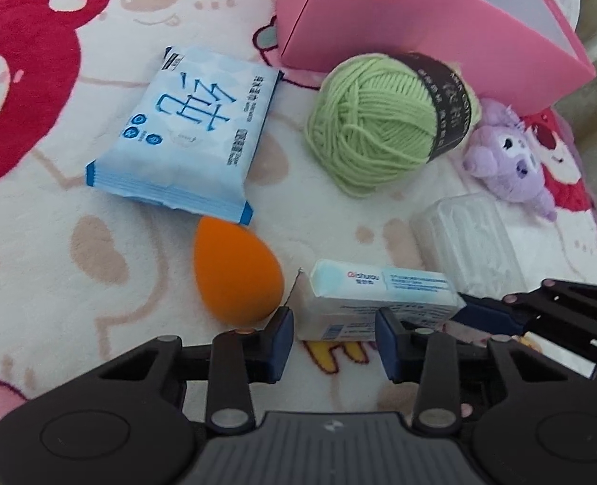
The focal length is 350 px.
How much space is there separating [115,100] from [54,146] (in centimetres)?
4.8

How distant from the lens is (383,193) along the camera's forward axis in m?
0.22

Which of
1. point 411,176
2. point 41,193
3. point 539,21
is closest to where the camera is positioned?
point 41,193

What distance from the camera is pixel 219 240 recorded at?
156 mm

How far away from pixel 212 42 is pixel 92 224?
0.15m

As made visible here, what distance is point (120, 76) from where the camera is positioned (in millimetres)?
189

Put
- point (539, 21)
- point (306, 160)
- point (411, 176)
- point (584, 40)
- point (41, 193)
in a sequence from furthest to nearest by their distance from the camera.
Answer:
1. point (584, 40)
2. point (539, 21)
3. point (411, 176)
4. point (306, 160)
5. point (41, 193)

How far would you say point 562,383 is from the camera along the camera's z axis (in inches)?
2.25

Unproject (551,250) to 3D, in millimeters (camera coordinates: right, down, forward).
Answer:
(231, 9, 264)

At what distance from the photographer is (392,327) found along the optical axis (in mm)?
117

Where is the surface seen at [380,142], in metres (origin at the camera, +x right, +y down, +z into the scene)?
(0.041, -0.051, 0.172)

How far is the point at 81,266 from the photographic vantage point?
150 mm

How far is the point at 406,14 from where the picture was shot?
0.18 m

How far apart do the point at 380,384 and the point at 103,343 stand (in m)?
0.14

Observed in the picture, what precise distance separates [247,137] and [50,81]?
0.474 feet

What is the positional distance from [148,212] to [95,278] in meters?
0.04

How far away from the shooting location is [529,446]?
0.04 meters

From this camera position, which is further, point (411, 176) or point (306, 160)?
point (411, 176)

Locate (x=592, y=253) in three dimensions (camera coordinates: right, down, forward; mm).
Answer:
(317, 15, 286)

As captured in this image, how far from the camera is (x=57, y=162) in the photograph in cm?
16.0

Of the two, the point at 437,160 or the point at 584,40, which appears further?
the point at 584,40

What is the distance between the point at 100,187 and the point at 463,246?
21.0cm

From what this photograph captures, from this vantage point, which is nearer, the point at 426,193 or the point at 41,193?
the point at 41,193
